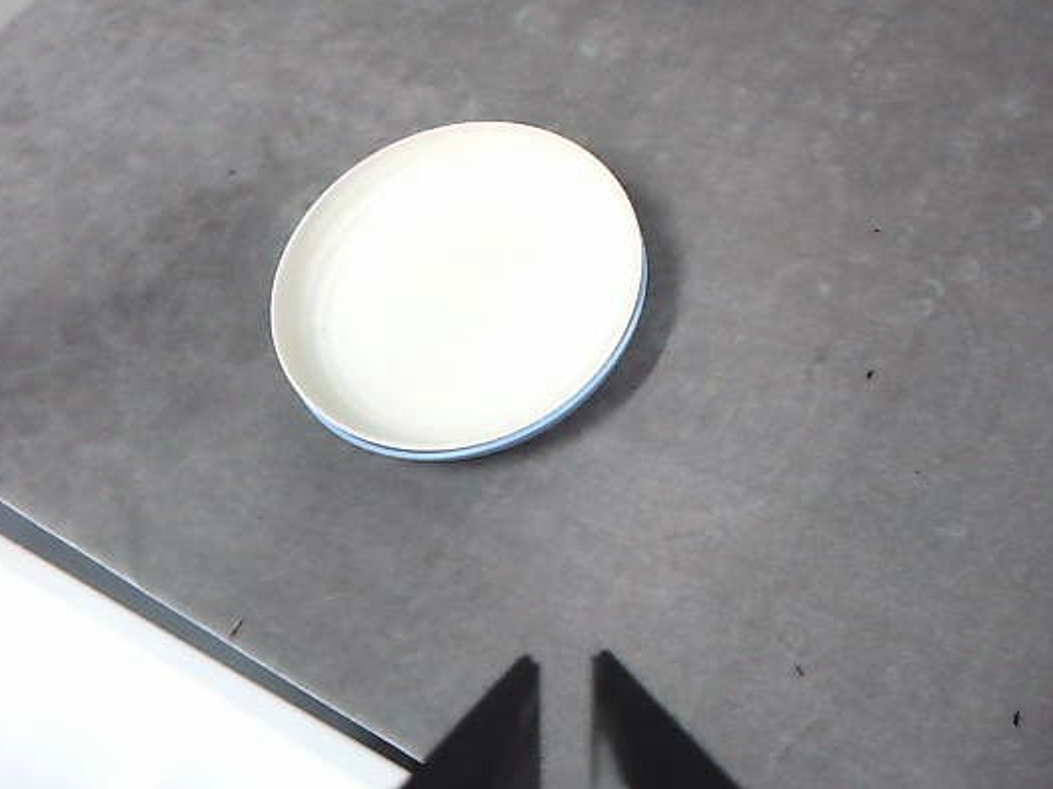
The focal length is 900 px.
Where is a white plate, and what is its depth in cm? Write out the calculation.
Location: (458, 292)
Edges: (288, 377), (631, 205)
Apparent size = sqrt((631 - 288)^2 + (377 - 205)^2) = 384 px
Real size ≈ 20.0 cm
Distance from the camera = focal length * real size / apparent size = 900 * 20.0 / 384 = 46.9 cm
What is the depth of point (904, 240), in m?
0.462
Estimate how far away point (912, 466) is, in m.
0.406
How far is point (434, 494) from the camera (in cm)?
45.6
